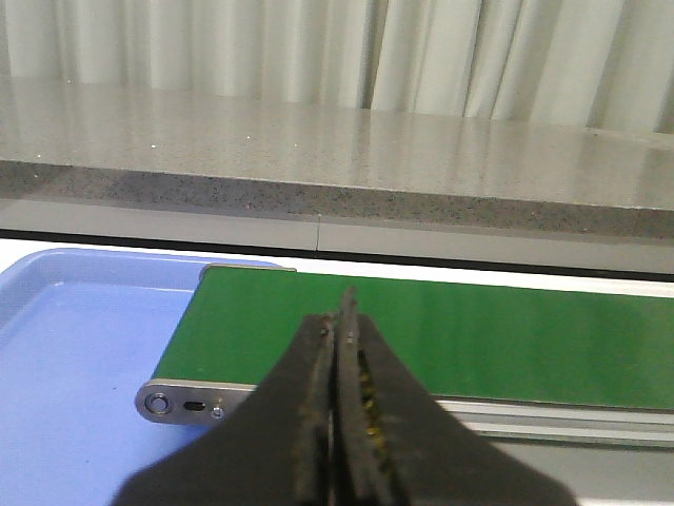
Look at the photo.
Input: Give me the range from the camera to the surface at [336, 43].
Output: 112.6 centimetres.
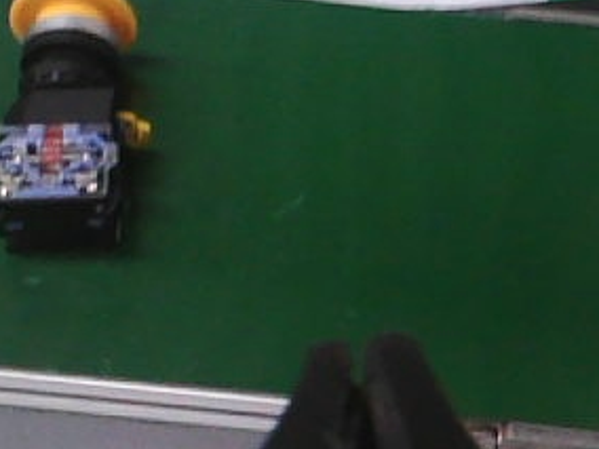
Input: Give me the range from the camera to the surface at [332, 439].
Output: 9.0 centimetres.
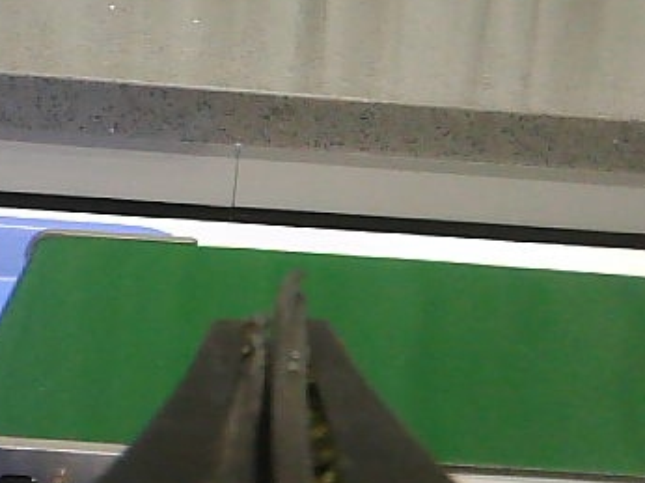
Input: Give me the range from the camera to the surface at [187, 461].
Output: 8.2 centimetres.
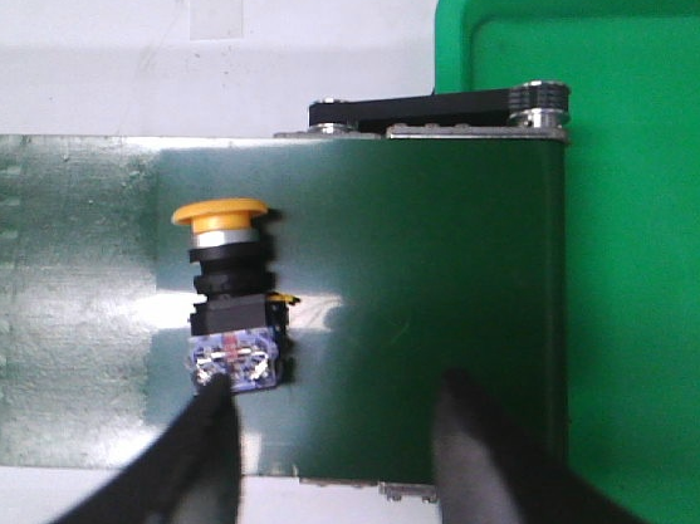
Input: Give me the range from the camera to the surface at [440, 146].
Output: 26.4 centimetres.
